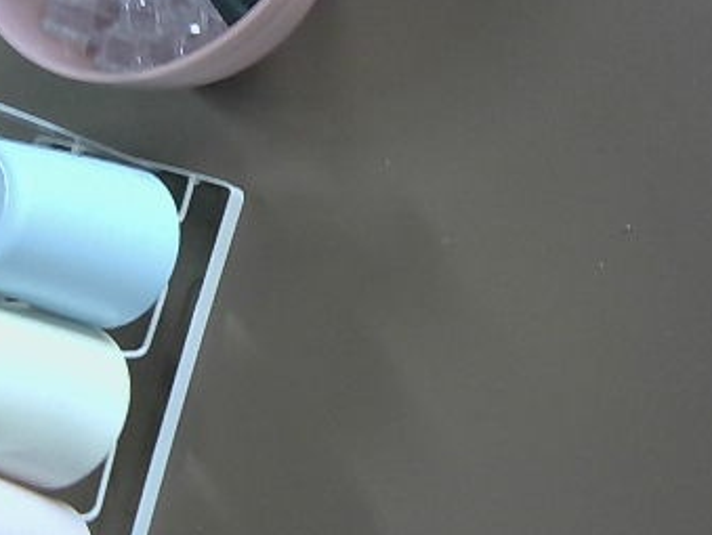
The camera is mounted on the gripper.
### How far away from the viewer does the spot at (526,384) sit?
468 mm

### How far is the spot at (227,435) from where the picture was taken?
514 mm

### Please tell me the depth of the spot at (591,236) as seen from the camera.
467 mm

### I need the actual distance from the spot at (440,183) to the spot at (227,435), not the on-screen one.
170 mm

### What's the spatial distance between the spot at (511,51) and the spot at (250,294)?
186 mm

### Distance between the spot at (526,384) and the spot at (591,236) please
78 mm

